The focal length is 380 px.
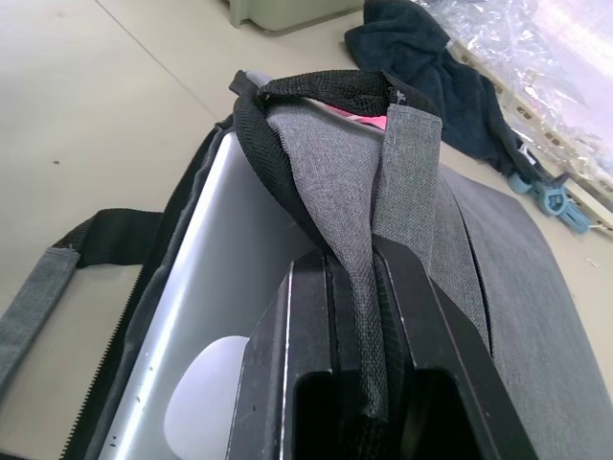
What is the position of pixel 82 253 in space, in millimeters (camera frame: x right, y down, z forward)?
(-119, 15, 201)

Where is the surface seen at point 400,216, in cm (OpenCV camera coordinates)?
(2.6, -0.3, 10.2)

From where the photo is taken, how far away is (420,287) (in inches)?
2.67

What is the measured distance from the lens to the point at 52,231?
0.666ft

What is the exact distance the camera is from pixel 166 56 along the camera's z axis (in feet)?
1.064

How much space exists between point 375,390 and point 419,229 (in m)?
0.054

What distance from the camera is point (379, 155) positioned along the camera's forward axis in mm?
116

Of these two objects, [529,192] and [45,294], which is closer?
[45,294]

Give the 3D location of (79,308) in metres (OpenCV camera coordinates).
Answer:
(-0.112, 0.041, 0.186)

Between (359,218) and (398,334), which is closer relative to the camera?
(398,334)

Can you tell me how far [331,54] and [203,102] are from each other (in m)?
0.198

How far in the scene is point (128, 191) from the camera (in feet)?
0.766

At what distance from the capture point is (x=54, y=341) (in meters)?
0.174

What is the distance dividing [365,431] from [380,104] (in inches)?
4.01

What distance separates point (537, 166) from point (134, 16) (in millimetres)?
436

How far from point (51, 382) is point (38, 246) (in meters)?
0.072

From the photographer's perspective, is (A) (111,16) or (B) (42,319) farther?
(A) (111,16)

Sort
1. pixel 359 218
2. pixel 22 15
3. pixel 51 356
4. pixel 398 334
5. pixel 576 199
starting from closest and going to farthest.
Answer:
1. pixel 398 334
2. pixel 359 218
3. pixel 51 356
4. pixel 22 15
5. pixel 576 199

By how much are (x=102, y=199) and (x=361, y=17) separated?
0.439m

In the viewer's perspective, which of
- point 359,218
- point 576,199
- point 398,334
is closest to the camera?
point 398,334

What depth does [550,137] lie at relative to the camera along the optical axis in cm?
41.3

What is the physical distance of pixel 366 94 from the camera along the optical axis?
0.127 m

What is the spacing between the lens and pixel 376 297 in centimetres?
7.1
